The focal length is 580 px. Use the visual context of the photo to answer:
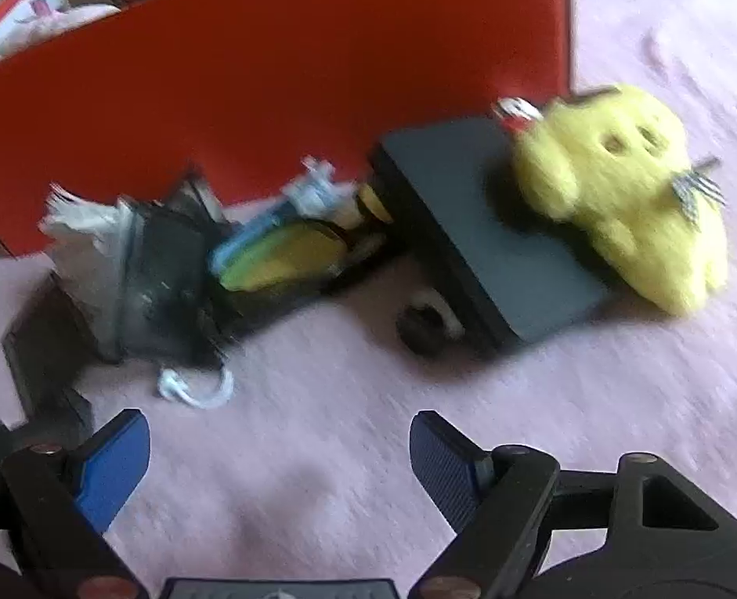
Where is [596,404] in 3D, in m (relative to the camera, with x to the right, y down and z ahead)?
(0.083, 0.038, 0.199)

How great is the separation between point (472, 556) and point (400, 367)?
156 millimetres

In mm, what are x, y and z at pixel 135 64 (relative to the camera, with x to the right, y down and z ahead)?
(-100, -104, 227)

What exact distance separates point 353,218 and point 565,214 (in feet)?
0.31

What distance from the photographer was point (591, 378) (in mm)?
206

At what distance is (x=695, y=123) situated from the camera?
0.904 feet

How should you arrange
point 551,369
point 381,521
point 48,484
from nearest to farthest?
point 48,484 → point 381,521 → point 551,369

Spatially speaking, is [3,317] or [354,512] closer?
[354,512]

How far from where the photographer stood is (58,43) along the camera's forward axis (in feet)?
0.70

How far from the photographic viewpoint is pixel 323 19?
0.22 m

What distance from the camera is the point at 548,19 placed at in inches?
9.00

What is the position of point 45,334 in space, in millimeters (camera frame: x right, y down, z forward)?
(-158, 19, 256)

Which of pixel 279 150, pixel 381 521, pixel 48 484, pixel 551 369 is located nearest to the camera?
pixel 48 484

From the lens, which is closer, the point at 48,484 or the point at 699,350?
the point at 48,484

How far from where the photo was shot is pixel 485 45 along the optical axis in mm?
237

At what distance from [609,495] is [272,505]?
13.9cm

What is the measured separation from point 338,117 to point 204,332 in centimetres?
11.5

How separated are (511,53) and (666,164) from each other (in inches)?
3.43

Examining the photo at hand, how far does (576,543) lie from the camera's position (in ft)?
0.51

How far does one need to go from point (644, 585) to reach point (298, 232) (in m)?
0.21

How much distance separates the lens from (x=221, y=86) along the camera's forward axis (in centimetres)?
24.1

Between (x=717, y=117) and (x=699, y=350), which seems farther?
(x=717, y=117)

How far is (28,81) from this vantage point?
22.3 cm
